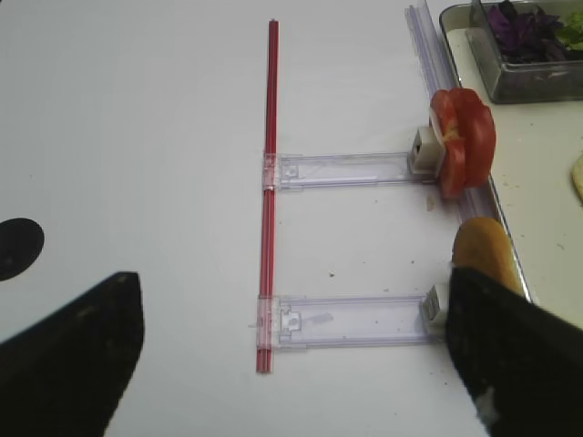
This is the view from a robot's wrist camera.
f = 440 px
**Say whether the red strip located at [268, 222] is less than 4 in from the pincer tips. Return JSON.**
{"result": false}

